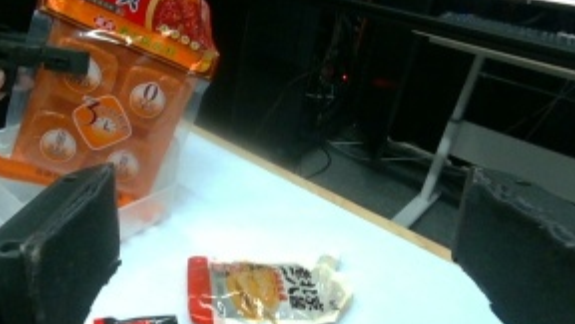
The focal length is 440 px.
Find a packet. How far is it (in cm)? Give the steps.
Pixel: (254, 295)
Endpoints: (188, 293), (350, 293)
Size in the image = 350 - 188 = 162 px
True size ≈ 15.7 cm
Distance from the camera = focal length · true size / size in the image = 440 · 15.7 / 162 = 42.6 cm
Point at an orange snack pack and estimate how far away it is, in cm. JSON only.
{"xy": [124, 13], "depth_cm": 42.6}
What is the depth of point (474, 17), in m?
1.41
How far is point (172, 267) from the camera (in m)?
0.44
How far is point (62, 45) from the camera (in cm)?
41.4
